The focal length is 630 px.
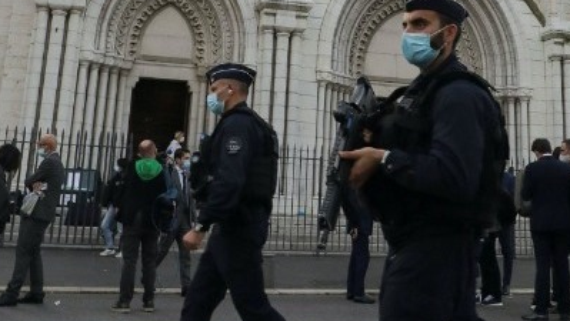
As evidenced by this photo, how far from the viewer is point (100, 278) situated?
990cm

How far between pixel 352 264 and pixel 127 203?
10.2 ft

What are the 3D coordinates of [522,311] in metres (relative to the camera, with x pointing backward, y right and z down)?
(-7.90, 3.12, 1.99)

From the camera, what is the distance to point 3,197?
27.5ft

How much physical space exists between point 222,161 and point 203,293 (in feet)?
2.67

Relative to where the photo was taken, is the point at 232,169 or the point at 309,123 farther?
the point at 309,123

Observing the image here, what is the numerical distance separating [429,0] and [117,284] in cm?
790

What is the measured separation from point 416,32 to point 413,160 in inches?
26.7

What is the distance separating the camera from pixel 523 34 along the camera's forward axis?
18619mm

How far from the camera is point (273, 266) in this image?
9.65 m

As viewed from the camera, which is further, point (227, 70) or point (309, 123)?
point (309, 123)

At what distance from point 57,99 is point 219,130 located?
43.8ft

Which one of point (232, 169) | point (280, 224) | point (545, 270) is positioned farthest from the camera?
point (280, 224)

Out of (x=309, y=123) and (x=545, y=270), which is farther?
(x=309, y=123)

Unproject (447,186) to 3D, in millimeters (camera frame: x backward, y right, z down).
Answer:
(-2148, 571, 90)

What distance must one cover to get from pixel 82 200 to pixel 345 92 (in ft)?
25.6

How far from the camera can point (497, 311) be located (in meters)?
7.85

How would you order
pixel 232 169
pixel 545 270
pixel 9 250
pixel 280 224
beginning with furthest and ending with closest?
pixel 280 224
pixel 9 250
pixel 545 270
pixel 232 169

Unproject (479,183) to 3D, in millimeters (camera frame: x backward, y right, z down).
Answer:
(-2308, 735, 86)

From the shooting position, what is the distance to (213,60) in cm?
1781

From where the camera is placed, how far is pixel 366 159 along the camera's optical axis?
89.2 inches

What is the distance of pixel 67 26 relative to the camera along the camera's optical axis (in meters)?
16.4

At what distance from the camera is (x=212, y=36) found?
59.2 feet
